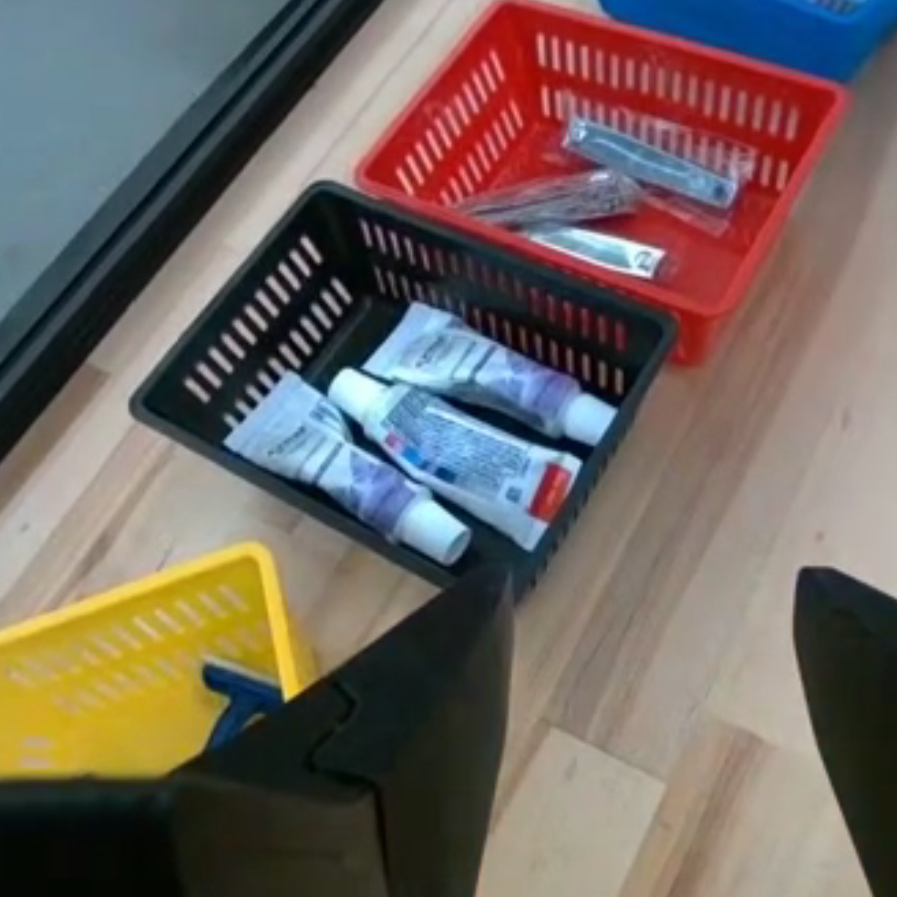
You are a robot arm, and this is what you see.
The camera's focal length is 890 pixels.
Only counting the approach direction, the black basket at (285, 329) is forward of the fingertip plane by 236 mm.
The lateral correction needed for the black basket at (285, 329) is to the left.
